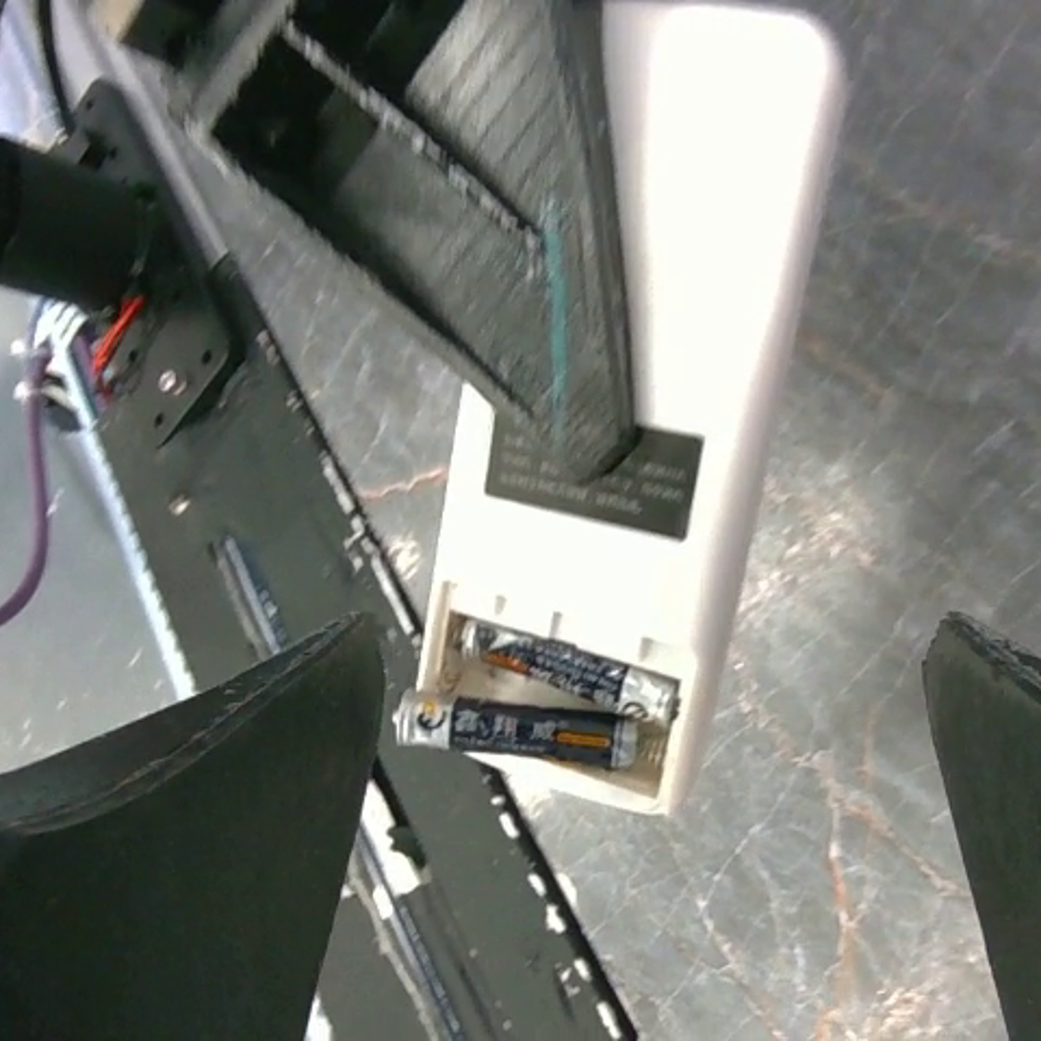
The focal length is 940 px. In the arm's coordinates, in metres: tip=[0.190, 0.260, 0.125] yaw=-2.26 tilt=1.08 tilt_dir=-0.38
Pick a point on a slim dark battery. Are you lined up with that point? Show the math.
Slim dark battery: pixel (467, 725)
Where the gripper would land if lowered straight down: (663, 629)
Offset right in the image: about -0.035 m
Offset up in the image: about -0.017 m
Image right, in the arm's axes = (cos(yaw), sin(yaw)) = (cos(-2.26), sin(-2.26)) = (-0.636, -0.772)
Image up, in the arm's axes = (-sin(yaw), cos(yaw)) = (0.772, -0.636)
Move = offset right * image right + offset up * image up = -0.035 * (-0.636, -0.772) + (-0.017) * (0.772, -0.636) = (0.009, 0.038) m
Target = tip + move = (0.190, 0.260) + (0.009, 0.038) = (0.199, 0.298) m
Distance to move = sqrt(0.009^2 + 0.038^2) = 0.039 m
Lined up (within 0.02 m)? 0.039 >= 0.02, so no
